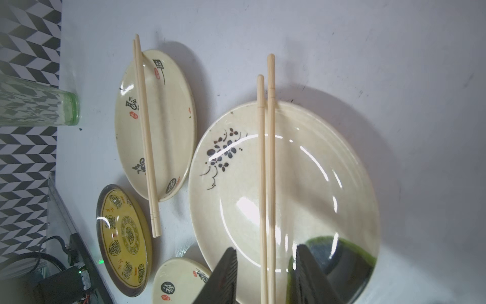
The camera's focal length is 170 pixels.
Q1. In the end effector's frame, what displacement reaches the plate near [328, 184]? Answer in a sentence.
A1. Travel 4.6 cm right, 2.5 cm up and 3.0 cm forward.

